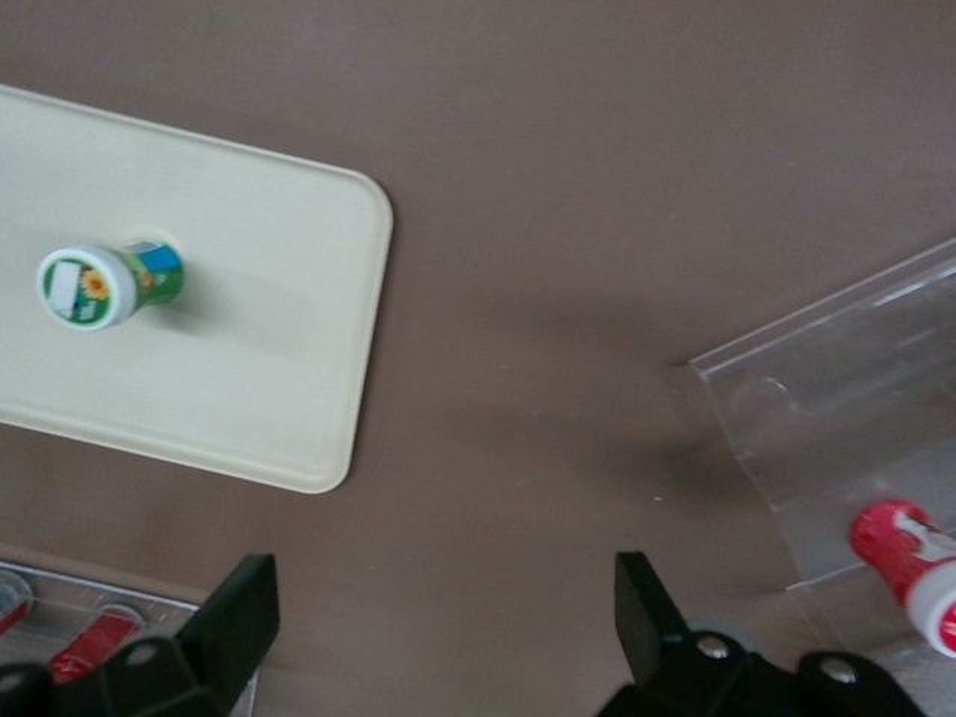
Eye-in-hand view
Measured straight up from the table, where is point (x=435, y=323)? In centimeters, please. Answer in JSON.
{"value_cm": 0}
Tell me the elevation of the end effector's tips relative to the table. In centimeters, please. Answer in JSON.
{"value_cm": 30}
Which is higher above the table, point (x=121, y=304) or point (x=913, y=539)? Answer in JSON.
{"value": "point (x=913, y=539)"}
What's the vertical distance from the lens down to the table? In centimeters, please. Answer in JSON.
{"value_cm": 43}
